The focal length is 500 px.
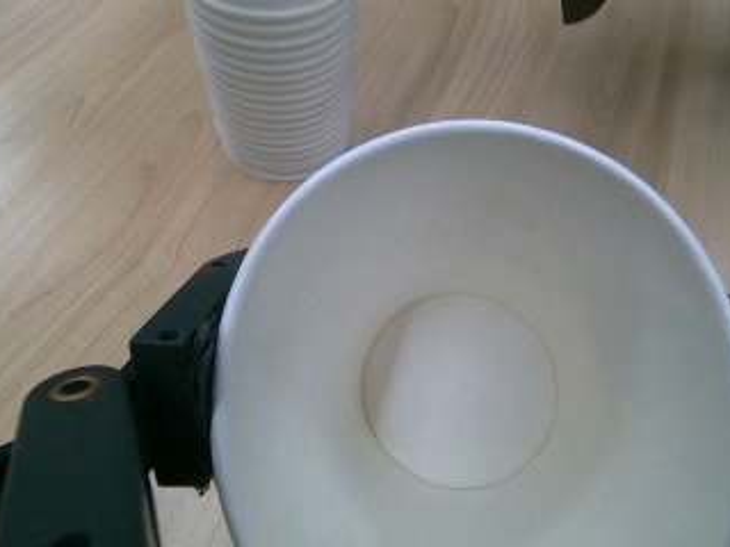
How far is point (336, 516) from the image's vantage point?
8.4cm

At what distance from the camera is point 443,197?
0.088m

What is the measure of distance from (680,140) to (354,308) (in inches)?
11.67

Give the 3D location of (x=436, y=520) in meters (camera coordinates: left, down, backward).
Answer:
(-0.014, 0.048, -0.094)

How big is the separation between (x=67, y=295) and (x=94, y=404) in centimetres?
19.1

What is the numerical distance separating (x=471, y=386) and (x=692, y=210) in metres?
0.233

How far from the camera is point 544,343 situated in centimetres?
11.3

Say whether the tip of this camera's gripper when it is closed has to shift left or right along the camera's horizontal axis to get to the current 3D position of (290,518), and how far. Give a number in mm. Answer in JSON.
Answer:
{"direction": "left", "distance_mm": 26}

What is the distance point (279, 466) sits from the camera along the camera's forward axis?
0.081m

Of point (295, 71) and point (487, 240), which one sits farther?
point (295, 71)

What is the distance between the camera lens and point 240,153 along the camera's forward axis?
256 millimetres

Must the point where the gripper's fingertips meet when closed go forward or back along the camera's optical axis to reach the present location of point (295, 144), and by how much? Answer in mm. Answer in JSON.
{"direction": "forward", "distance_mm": 132}

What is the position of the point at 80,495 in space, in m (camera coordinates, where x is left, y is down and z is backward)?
(0.029, 0.023, -0.051)

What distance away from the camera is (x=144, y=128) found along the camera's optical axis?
27.9 centimetres

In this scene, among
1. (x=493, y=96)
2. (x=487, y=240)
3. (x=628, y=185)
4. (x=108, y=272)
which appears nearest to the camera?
(x=628, y=185)

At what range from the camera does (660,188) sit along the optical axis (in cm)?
28.0

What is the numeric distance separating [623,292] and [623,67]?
32.1cm

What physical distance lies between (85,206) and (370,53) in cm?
19.4

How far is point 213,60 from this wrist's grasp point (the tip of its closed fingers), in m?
0.159

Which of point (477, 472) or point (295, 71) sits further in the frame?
point (295, 71)

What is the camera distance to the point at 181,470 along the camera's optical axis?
0.242 feet

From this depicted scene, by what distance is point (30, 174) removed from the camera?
0.851ft

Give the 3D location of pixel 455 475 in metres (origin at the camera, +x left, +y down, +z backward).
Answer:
(-0.021, 0.046, -0.112)

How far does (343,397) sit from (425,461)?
27mm

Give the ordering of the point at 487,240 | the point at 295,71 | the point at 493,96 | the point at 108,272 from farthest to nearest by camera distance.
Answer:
the point at 493,96 → the point at 108,272 → the point at 295,71 → the point at 487,240

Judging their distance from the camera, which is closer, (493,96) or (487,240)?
(487,240)

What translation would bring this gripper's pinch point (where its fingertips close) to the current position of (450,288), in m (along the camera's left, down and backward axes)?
(-0.006, -0.004, -0.006)
